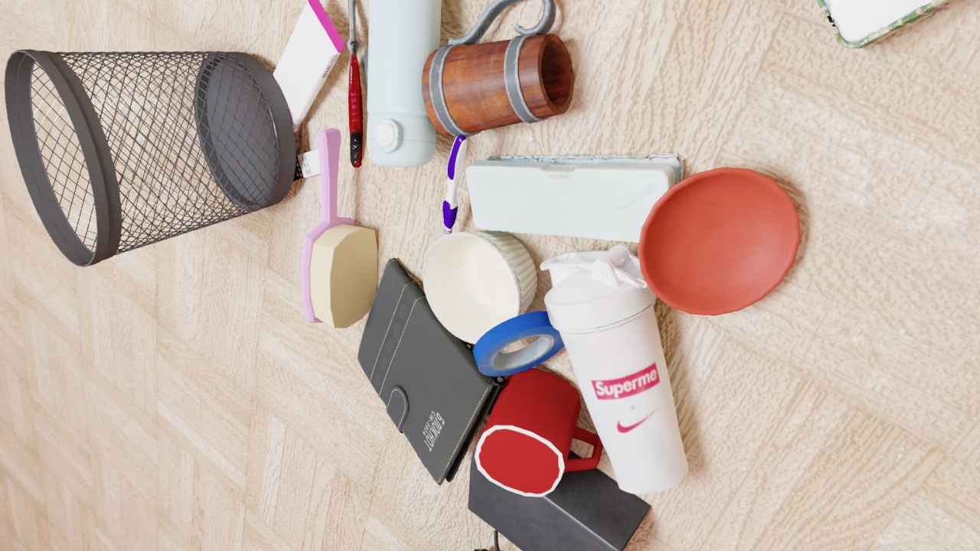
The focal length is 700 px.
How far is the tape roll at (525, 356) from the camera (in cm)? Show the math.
Opposite edges: (475, 363), (557, 330)
Actual size parallel to the image plane ≈ 8.4 cm
Size in pixels = √((557 − 475)² + (363 − 330)²) = 88 px
Depth = focal length × actual size / size in pixels = 700 × 8.4 / 88 = 66.8 cm
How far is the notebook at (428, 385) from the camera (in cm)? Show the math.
Opposite edges: (392, 258), (438, 484)
Actual size parallel to the image plane ≈ 25.8 cm
Size in pixels = √((438 − 392)² + (484 − 258)²) = 231 px
Depth = focal length × actual size / size in pixels = 700 × 25.8 / 231 = 78.2 cm
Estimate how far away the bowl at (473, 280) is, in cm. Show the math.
Opposite edges: (423, 287), (537, 287)
Actual size parallel to the image plane ≈ 11.4 cm
Size in pixels = 537 − 423 = 114 px
Depth = focal length × actual size / size in pixels = 700 × 11.4 / 114 = 70.0 cm
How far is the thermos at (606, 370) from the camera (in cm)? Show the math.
Opposite edges: (579, 251), (675, 486)
Actual size parallel to the image plane ≈ 22.7 cm
Size in pixels = √((675 − 579)² + (486 − 251)²) = 254 px
Depth = focal length × actual size / size in pixels = 700 × 22.7 / 254 = 62.6 cm
